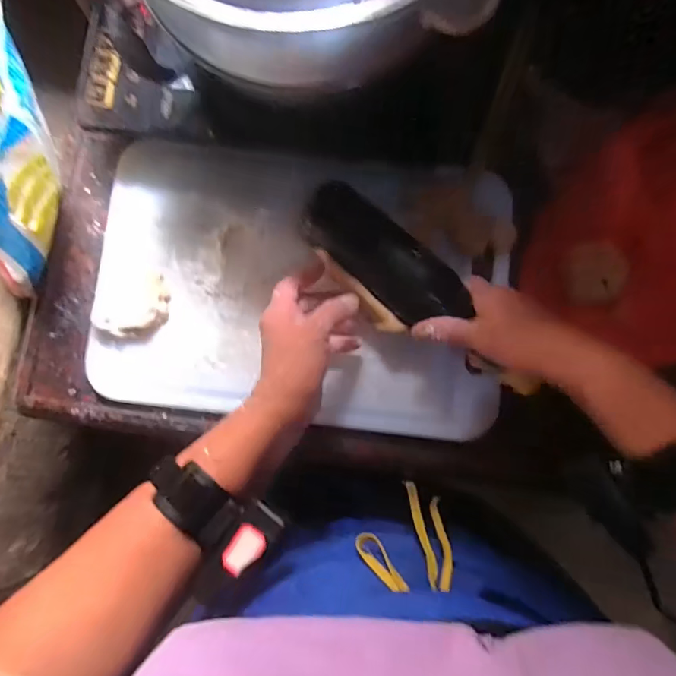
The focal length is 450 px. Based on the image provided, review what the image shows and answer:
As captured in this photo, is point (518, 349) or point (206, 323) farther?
point (206, 323)

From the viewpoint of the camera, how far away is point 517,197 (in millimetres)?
472

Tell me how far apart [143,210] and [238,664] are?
43.3 cm

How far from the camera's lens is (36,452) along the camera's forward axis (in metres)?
0.584

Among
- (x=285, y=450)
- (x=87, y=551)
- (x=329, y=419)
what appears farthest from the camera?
(x=329, y=419)

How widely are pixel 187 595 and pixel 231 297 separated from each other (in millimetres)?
270

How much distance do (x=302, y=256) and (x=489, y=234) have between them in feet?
0.631

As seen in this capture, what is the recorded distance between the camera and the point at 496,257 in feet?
1.525

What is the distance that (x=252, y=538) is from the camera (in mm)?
290

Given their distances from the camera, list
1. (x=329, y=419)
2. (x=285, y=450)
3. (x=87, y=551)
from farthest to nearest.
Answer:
(x=329, y=419) > (x=285, y=450) > (x=87, y=551)

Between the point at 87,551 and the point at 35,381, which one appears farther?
the point at 35,381

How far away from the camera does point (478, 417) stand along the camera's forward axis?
0.449 meters

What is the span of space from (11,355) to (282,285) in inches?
14.15

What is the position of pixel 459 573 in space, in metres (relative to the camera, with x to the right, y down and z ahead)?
(0.077, 0.150, 0.288)

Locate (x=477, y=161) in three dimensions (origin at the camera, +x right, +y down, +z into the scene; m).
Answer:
(0.141, -0.179, 0.459)

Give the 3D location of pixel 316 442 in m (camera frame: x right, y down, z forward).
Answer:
(-0.021, 0.103, 0.448)

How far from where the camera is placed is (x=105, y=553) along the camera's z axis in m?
0.285

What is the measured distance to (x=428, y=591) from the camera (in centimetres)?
27.2

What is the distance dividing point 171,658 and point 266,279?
0.329 meters

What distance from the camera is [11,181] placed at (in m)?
0.391

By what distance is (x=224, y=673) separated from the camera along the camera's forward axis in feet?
0.640

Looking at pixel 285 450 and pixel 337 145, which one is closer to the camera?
pixel 285 450

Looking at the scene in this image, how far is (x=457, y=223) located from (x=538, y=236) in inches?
3.33
